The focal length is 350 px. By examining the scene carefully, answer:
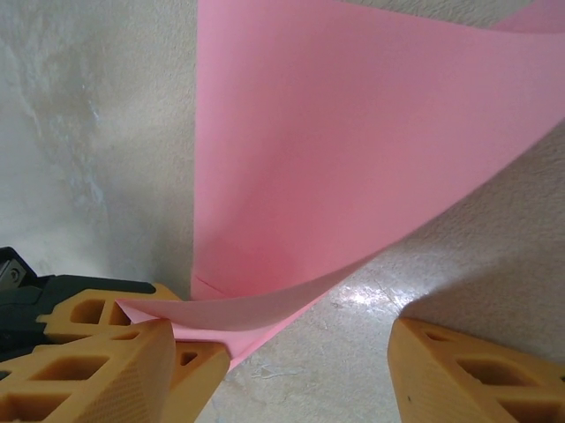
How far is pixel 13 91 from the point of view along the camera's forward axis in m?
0.20

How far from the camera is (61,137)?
0.597 feet

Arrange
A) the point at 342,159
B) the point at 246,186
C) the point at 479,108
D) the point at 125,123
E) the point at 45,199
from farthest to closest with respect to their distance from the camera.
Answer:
the point at 45,199
the point at 125,123
the point at 246,186
the point at 342,159
the point at 479,108

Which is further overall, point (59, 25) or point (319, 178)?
point (59, 25)

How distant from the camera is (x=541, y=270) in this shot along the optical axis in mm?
67

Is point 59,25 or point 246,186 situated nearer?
point 246,186

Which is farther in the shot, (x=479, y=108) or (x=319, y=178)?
(x=319, y=178)

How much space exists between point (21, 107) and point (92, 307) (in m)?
0.14

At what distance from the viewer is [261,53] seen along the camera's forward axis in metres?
0.09

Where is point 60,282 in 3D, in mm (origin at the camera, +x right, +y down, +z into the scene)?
(-86, 29, 134)

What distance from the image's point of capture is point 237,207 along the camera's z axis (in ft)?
0.38

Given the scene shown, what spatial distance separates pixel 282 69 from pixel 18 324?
120 millimetres

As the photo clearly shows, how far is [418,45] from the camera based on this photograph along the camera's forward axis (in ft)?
0.22

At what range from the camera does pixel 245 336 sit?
12.3cm

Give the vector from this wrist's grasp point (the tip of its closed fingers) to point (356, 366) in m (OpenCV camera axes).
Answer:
(0.022, 0.014, 0.011)

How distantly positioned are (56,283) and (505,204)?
0.15 meters

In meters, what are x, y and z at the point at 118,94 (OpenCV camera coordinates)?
(-0.064, -0.046, 0.137)

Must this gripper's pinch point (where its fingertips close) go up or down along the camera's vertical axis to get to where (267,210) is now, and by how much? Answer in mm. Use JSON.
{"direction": "up", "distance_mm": 34}

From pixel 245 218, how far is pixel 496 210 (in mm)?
70

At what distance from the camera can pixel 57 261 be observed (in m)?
0.25

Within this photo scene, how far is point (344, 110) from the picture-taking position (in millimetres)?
81

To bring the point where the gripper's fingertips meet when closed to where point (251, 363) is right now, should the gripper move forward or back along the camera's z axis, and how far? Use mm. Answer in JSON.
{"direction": "forward", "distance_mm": 46}

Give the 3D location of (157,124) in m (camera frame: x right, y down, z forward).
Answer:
(-0.045, -0.031, 0.128)

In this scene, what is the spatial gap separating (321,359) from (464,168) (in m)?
0.08

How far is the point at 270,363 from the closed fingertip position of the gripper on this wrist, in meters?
0.04

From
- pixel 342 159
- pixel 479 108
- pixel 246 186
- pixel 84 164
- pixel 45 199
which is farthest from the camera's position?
pixel 45 199
